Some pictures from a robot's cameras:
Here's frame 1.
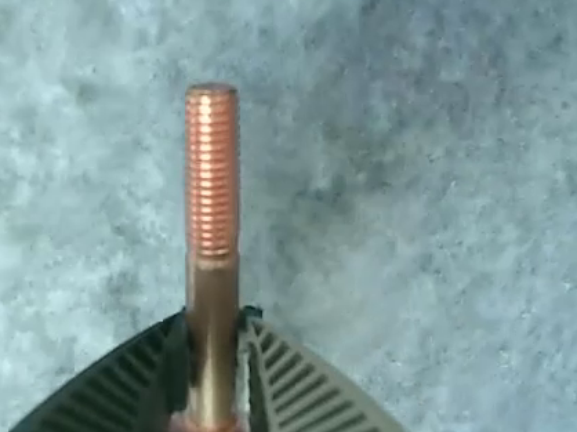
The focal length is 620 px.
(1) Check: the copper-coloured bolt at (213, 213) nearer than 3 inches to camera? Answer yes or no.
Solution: No
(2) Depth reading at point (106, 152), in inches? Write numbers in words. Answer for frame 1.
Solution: Five inches
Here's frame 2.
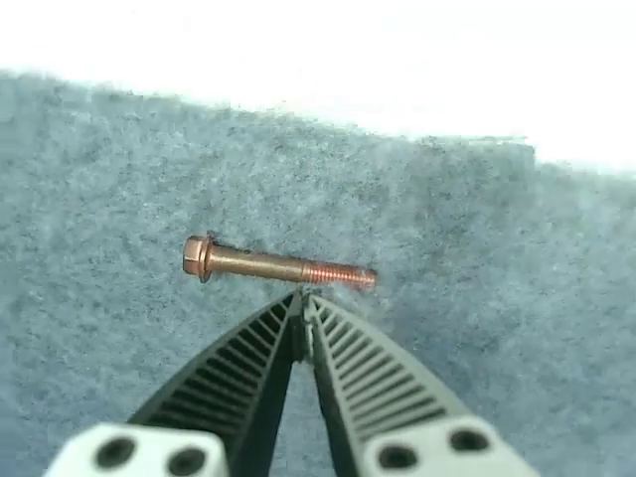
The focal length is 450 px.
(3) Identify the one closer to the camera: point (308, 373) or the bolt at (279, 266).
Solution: The bolt at (279, 266)
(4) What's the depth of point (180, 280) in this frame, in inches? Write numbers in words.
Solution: Seven inches
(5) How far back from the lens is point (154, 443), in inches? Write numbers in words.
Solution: Three inches
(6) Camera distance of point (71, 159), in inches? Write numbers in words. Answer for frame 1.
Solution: Five inches
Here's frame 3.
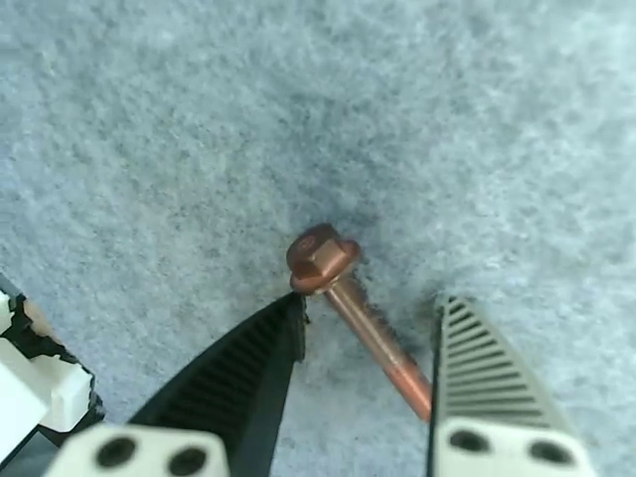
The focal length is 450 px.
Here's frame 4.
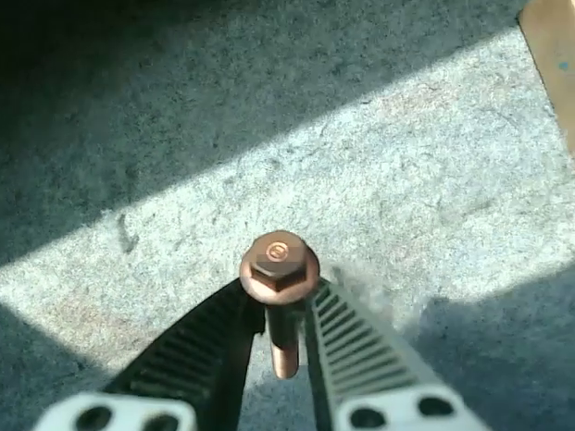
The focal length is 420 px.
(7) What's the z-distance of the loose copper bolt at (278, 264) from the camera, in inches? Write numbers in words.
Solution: Five inches
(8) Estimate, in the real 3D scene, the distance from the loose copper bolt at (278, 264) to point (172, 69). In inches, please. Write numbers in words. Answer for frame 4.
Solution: Nine inches
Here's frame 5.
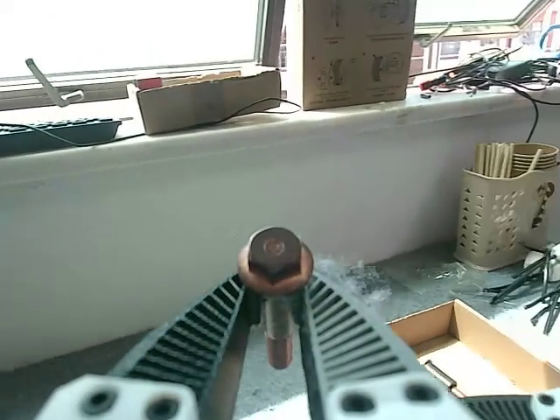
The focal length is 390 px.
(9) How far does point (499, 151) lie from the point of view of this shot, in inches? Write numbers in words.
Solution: Twenty-four inches
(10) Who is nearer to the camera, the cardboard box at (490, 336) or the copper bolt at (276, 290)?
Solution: The copper bolt
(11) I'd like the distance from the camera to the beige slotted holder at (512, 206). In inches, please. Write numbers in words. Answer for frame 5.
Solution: Twenty-four inches
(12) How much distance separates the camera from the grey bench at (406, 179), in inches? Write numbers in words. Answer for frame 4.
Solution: Eleven inches
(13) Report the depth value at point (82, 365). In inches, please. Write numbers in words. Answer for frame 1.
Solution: Six inches
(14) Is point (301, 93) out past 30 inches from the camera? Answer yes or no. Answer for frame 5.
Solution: No
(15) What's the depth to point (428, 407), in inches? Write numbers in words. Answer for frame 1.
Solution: Eight inches
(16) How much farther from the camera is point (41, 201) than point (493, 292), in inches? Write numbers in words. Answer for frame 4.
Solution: Two inches
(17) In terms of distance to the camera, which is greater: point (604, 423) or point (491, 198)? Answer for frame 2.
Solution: Point (604, 423)
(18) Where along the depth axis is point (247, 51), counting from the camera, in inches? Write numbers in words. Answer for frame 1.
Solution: Five inches
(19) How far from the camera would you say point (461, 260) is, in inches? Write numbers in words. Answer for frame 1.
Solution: Seven inches
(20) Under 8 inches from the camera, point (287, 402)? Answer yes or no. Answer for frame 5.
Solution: No
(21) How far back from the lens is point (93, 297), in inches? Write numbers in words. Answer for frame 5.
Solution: Twenty-one inches
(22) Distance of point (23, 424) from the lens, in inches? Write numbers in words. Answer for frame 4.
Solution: Twelve inches
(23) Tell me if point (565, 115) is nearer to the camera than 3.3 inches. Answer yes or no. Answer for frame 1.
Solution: No
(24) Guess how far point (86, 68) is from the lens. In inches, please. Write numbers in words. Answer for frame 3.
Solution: Five inches
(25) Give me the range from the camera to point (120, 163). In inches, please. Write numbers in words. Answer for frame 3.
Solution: Five inches
